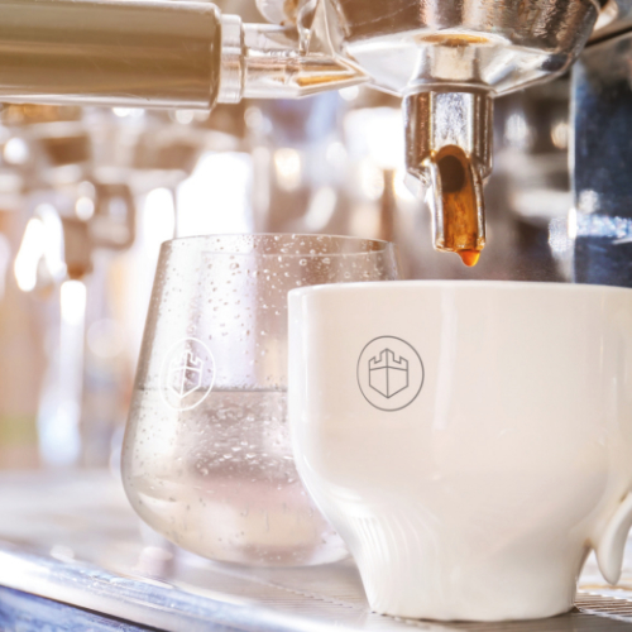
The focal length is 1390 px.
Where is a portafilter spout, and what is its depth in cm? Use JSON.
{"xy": [451, 163], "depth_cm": 35.3}
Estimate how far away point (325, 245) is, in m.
0.377
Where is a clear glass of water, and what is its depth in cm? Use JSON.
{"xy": [231, 395], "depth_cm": 36.5}
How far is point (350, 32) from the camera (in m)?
0.351
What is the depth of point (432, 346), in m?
0.297
